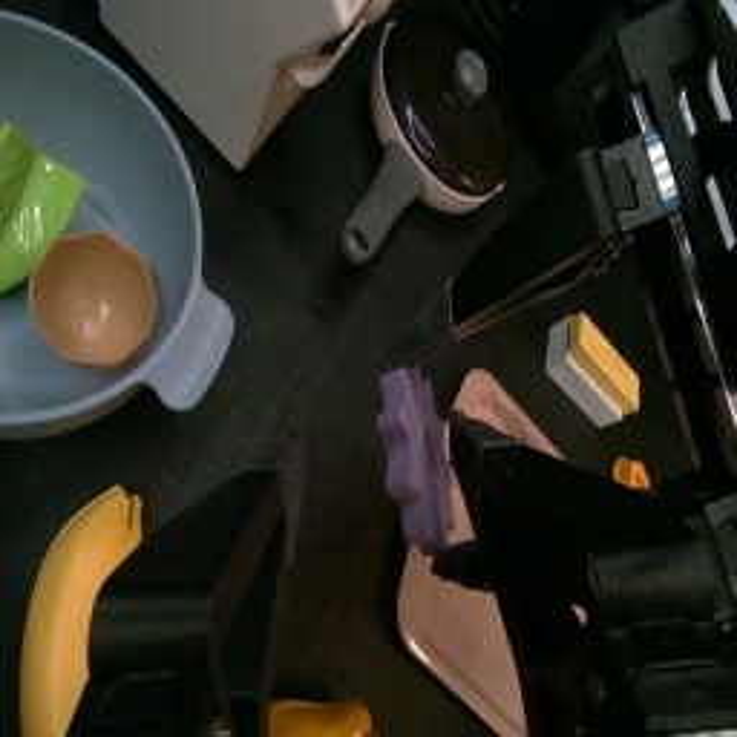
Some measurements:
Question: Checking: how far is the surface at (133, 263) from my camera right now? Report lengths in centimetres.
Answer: 18.6

